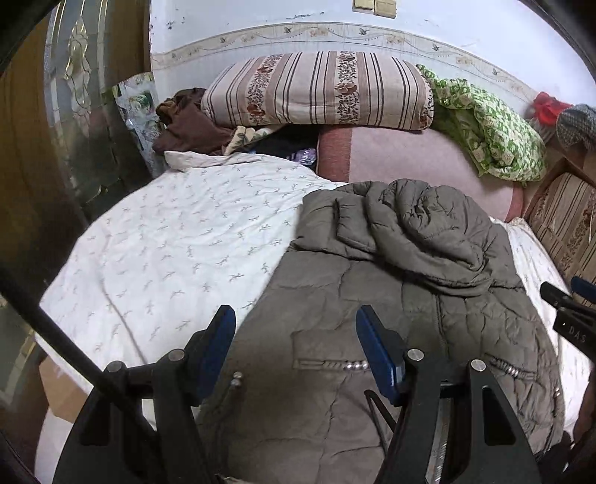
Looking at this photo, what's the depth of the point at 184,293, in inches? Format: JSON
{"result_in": 12.6}
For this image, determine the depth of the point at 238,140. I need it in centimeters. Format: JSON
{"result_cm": 64.3}
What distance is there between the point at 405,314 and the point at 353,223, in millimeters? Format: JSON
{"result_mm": 163}
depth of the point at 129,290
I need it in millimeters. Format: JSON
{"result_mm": 312}
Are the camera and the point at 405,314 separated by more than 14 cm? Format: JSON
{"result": true}
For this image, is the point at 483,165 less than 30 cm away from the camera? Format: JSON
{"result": false}
